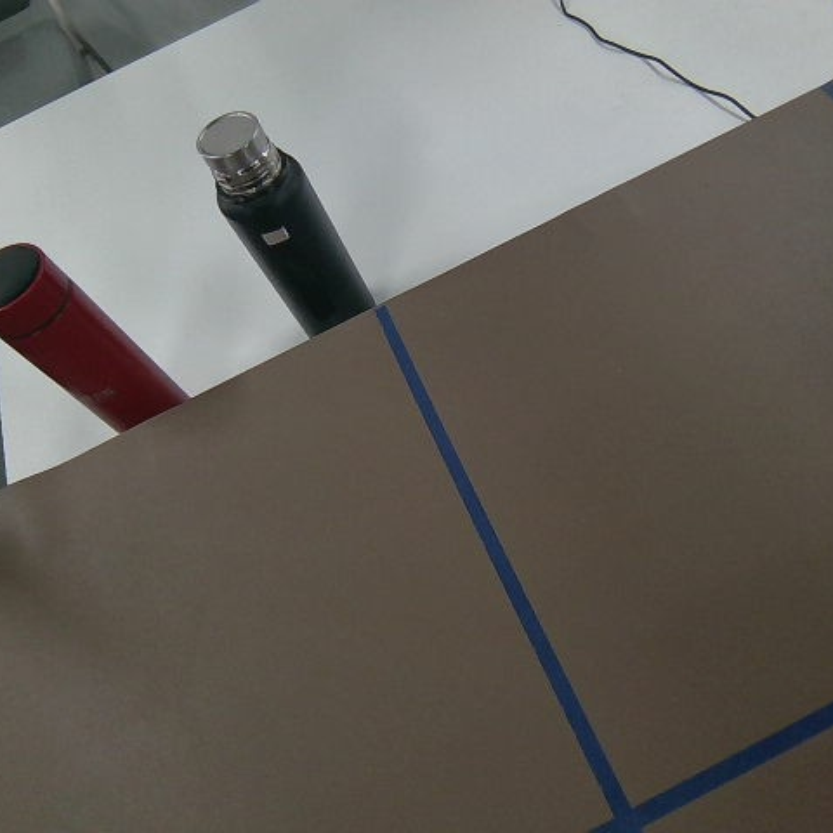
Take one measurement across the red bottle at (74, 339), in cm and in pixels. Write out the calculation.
Real size ≈ 6.1 cm
Endpoints: (43, 372), (102, 311)
Size in the image = √((102 - 43)² + (372 - 311)²) = 85 px
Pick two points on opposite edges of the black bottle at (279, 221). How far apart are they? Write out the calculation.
Real size ≈ 6.5 cm
Endpoints: (243, 242), (317, 200)
Size in the image = √((317 - 243)² + (242 - 200)²) = 85 px
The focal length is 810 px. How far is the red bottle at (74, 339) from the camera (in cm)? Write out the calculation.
Distance from the camera = focal length × real size / size in the image = 810 × 6.1 / 85 = 58.1 cm
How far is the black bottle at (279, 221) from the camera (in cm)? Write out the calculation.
Distance from the camera = focal length × real size / size in the image = 810 × 6.5 / 85 = 61.9 cm
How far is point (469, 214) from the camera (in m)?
0.805
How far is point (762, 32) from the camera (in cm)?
84.7
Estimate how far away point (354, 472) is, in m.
0.563
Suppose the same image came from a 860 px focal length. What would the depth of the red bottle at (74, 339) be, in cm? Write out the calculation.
Distance from the camera = focal length × real size / size in the image = 860 × 6.1 / 85 = 61.7 cm
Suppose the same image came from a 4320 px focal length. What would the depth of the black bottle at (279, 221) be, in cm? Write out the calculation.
Distance from the camera = focal length × real size / size in the image = 4320 × 6.5 / 85 = 330.4 cm
